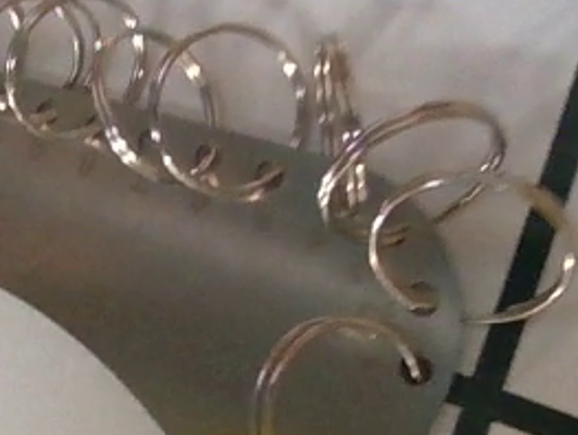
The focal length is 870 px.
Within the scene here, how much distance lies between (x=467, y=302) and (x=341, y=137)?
28 millimetres

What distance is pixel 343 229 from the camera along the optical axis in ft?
0.38

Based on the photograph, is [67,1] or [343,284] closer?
[343,284]

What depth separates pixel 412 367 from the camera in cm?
10.9

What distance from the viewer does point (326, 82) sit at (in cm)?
12.2

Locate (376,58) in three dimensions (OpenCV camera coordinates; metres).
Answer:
(0.012, -0.022, 0.120)

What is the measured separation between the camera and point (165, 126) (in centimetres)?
12.9

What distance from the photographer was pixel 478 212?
112mm

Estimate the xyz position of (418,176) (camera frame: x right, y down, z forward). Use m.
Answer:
(0.017, -0.005, 0.115)

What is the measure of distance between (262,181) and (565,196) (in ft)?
0.13

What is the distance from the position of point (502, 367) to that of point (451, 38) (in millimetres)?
43

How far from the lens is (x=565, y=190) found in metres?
0.11

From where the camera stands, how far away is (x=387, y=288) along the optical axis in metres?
0.11

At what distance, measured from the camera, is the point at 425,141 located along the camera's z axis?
0.12 meters

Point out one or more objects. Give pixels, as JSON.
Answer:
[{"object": "keyring plate", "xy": [5, 205]}, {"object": "silver wire split rings", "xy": [264, 414]}]

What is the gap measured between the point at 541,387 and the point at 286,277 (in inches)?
1.37

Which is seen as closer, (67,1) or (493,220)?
(493,220)
